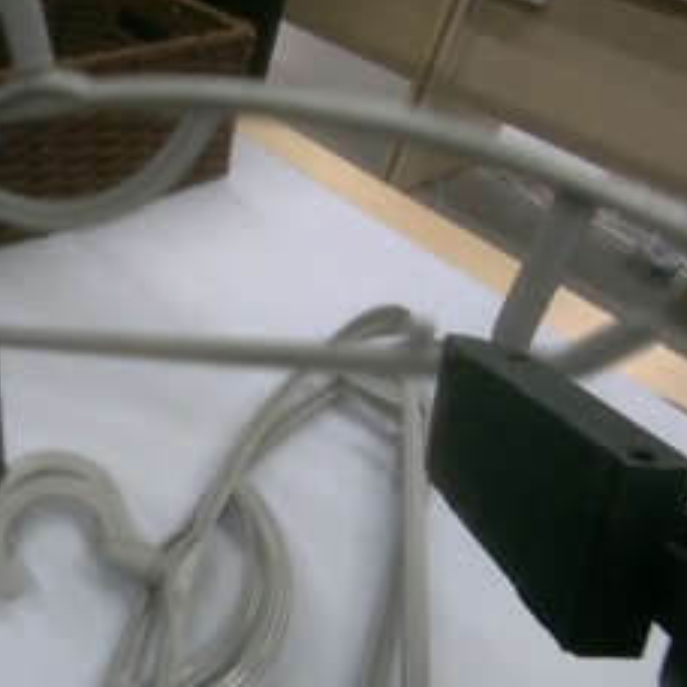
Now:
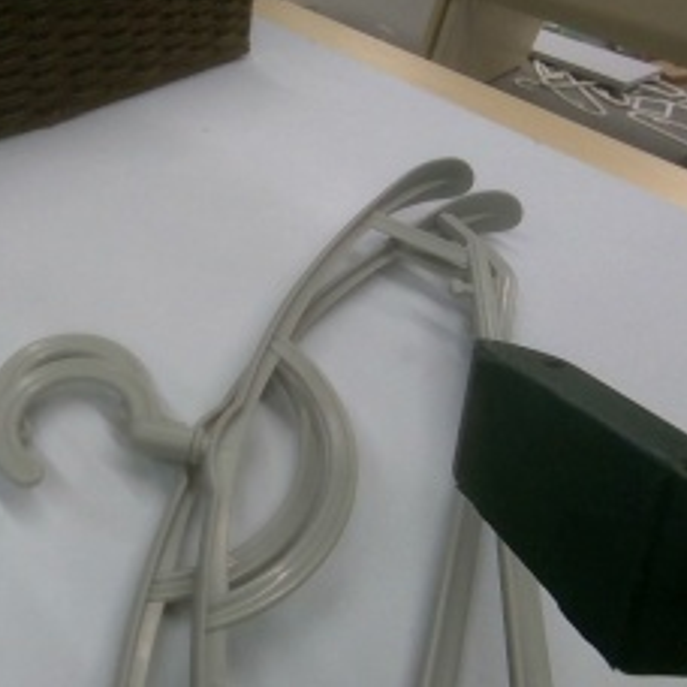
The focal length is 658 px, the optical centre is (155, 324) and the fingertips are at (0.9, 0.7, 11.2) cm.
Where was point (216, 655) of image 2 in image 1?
out of view
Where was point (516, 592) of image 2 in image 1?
out of view
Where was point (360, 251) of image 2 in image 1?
[313, 383]
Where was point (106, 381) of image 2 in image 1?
[83, 500]
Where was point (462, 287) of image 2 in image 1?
[394, 429]
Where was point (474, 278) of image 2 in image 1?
[405, 420]
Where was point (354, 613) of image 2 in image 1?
out of view
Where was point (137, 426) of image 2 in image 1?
[107, 546]
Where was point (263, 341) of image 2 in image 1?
[221, 470]
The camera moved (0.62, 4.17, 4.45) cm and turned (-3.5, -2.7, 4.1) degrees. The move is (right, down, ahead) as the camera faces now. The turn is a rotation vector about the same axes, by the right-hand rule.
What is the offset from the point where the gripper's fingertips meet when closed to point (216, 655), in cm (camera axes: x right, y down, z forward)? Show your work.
In image 1: out of view, so can't triangulate
Depth by eye ~ 20.3 cm
Right of the camera = (x - centre x) * depth / focal length = (216 - 155) * 20.3 / 658 = 1.9 cm
Down from the camera = (y - centre y) * depth / focal length = (655 - 324) * 20.3 / 658 = 10.2 cm
Offset = (right, down, depth) - fingertips = (1.9, 10.2, 20.3) - (0.9, 0.7, 11.2) = (1.0, 9.5, 9.1) cm
Is that point where the fingertips would close? no
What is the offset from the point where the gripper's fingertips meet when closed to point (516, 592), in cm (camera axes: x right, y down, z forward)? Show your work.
In image 1: out of view, so can't triangulate
Depth by eye ~ 21.3 cm
Right of the camera = (x - centre x) * depth / focal length = (516 - 155) * 21.3 / 658 = 11.7 cm
Down from the camera = (y - centre y) * depth / focal length = (592 - 324) * 21.3 / 658 = 8.7 cm
Offset = (right, down, depth) - fingertips = (11.7, 8.7, 21.3) - (0.9, 0.7, 11.2) = (10.8, 8.0, 10.1) cm
Is that point where the fingertips would close? no
